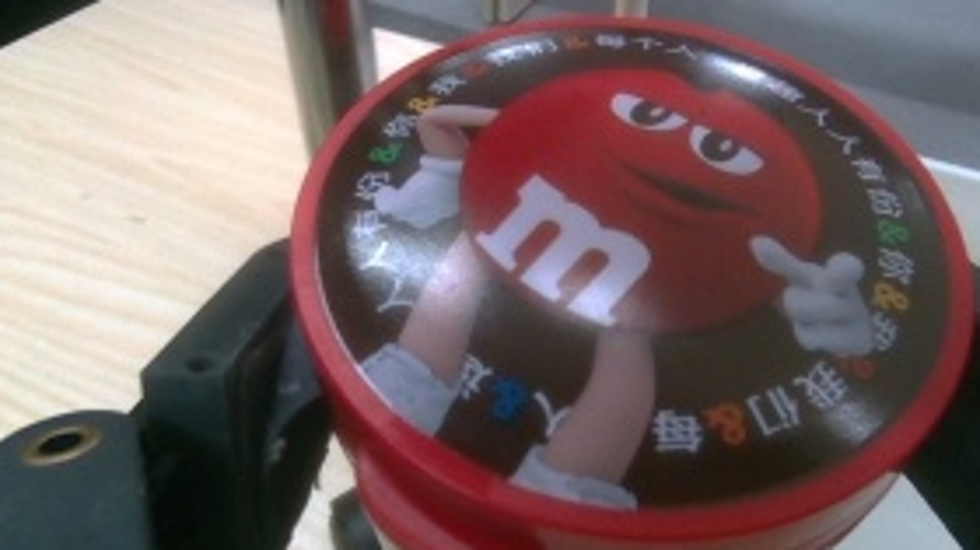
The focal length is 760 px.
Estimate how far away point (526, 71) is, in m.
0.091
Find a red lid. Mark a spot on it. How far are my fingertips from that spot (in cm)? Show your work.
Where the fingertips would meet: pixel (587, 268), depth ≈ 11.2 cm
Red lid: pixel (635, 271), depth ≈ 7.2 cm
Forward = object depth - fingertip depth = 7.2 - 11.2 = -4.0 cm
Right of the fingertips ≈ 0.1 cm
Down from the fingertips ≈ -0.2 cm
Distance = √(forward² + right² + down²) = √((-4.0)² + 0.1² + (-0.2)²) = 4.0 cm
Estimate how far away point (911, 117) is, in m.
1.490
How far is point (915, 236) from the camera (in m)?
0.078
